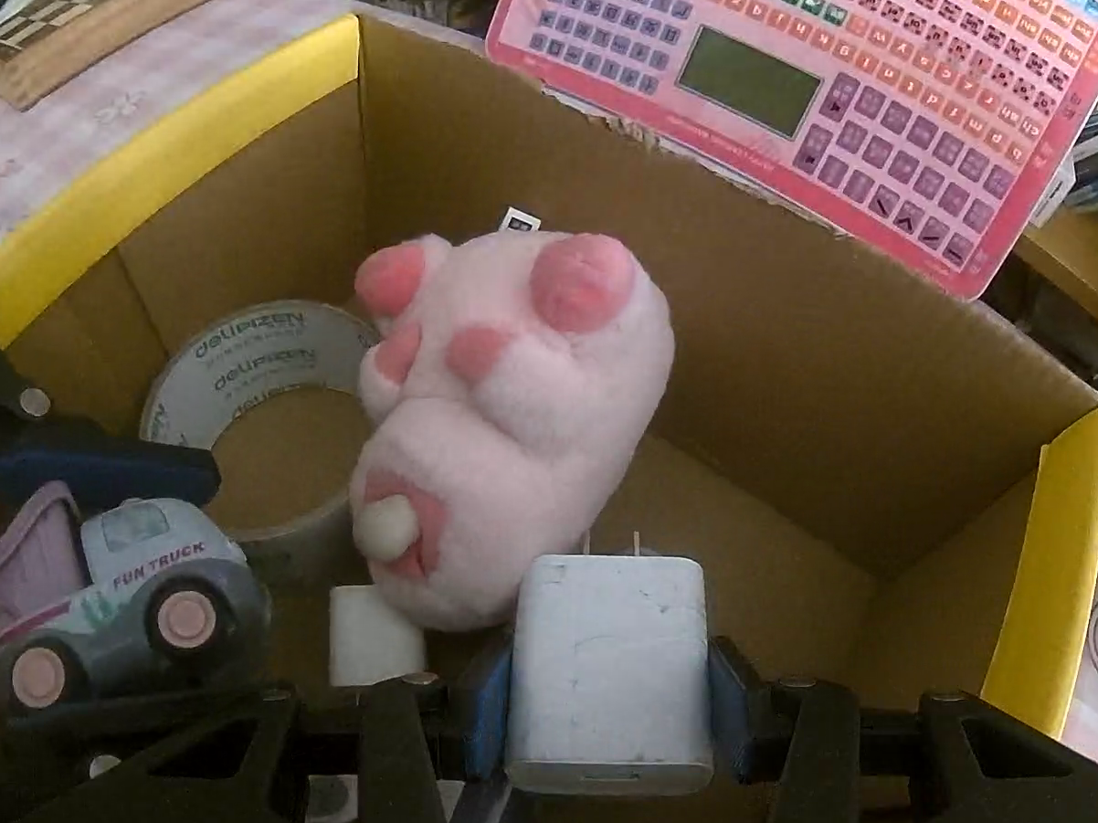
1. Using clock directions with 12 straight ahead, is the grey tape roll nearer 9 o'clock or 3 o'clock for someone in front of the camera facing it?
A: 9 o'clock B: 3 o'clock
B
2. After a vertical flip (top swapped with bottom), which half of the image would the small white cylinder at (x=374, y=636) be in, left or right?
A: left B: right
A
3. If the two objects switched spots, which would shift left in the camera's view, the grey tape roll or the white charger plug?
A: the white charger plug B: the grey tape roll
A
